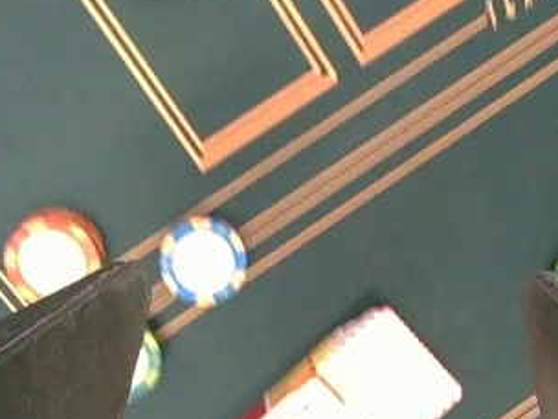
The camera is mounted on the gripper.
What's the camera's distance to the point at (x=191, y=219)? In cm, please. Format: JSON
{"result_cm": 34.1}
Can you tell how far the point at (x=430, y=169) is from the camera? In cm, please. Format: JSON
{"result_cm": 35.8}
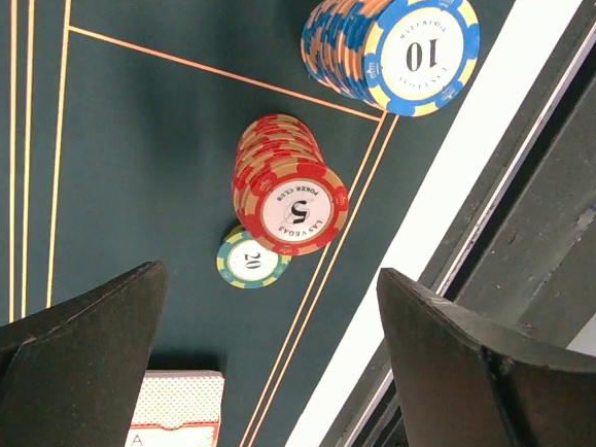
What's the camera's distance to the point at (x=481, y=406)? In cm, please. Format: JSON
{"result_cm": 7.2}
Can you tell how far the point at (x=377, y=308) is from the camera? In cm, please. Format: JSON
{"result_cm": 28.4}
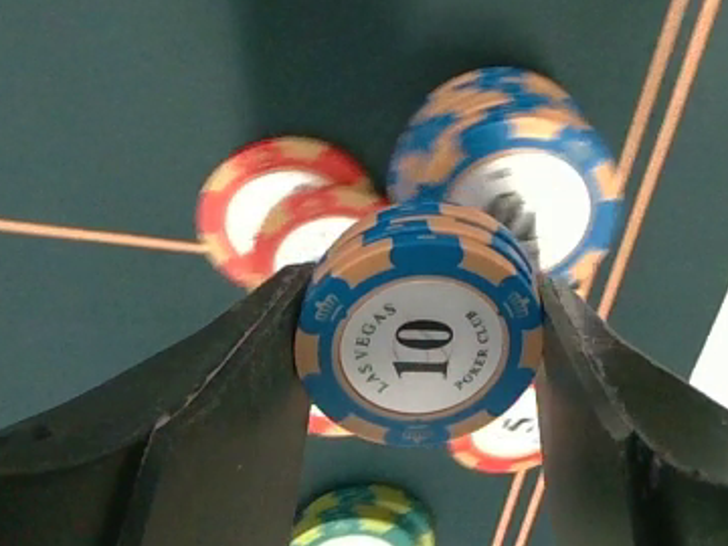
What's the camera's distance to the point at (x=53, y=282)? In cm, please. Format: JSON
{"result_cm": 19.4}
Can you tell how far the point at (x=1, y=180) is from the camera? In cm, please. Format: JSON
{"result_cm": 18.0}
